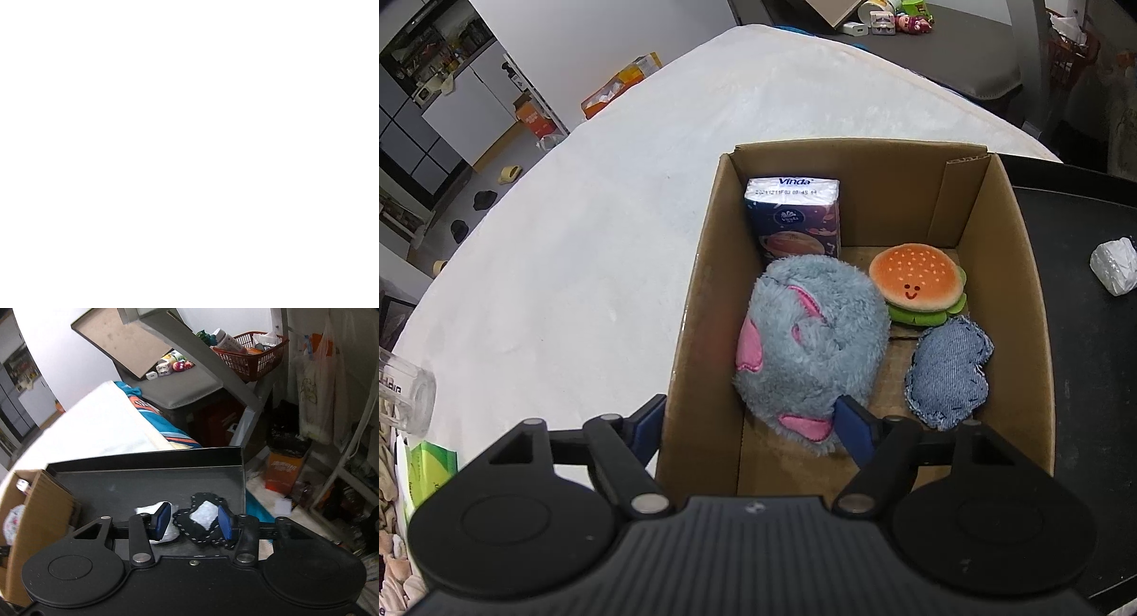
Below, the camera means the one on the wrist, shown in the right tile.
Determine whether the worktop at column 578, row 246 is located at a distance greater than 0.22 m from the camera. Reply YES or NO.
YES
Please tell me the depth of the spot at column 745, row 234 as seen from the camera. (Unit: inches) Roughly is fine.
approximately 8 in
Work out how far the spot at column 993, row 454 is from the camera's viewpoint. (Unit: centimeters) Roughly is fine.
approximately 7 cm
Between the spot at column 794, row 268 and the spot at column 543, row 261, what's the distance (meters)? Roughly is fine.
approximately 0.34 m
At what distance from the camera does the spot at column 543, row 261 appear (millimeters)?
approximately 368 mm
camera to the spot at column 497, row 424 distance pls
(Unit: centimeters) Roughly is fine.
approximately 29 cm
